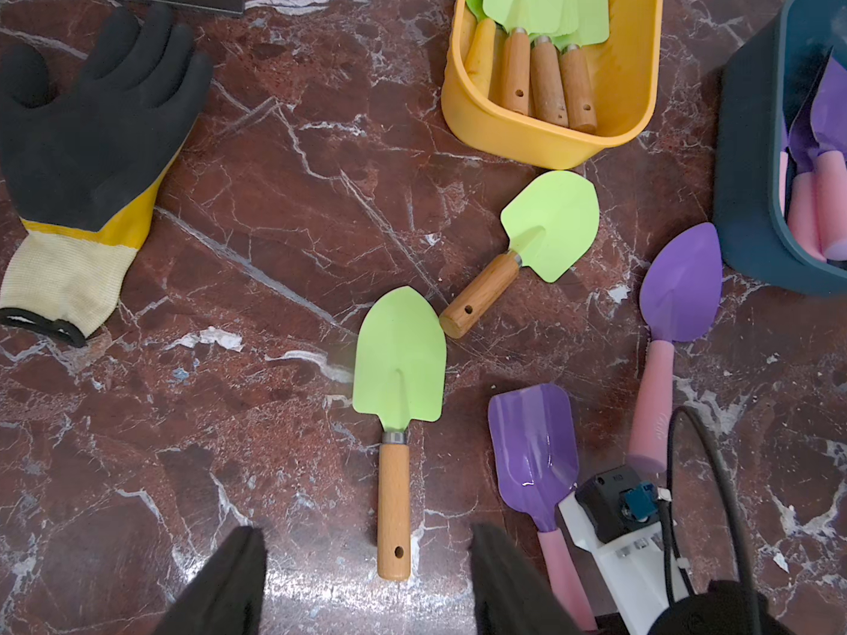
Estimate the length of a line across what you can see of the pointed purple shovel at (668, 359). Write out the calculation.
True size ≈ 20.6 cm
Edge pixels: (650, 471), (691, 227)
Size in pixels = sqrt((691 - 650)^2 + (471 - 227)^2) = 247 px
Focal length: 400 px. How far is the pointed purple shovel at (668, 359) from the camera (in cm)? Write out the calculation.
Distance from the camera = focal length * true size / size in pixels = 400 * 20.6 / 247 = 33.4 cm
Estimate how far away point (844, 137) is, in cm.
38.1
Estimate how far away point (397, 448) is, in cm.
28.8
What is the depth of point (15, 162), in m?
0.273
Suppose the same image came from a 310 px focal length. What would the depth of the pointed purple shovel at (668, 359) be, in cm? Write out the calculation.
Distance from the camera = focal length * true size / size in pixels = 310 * 20.6 / 247 = 25.9 cm
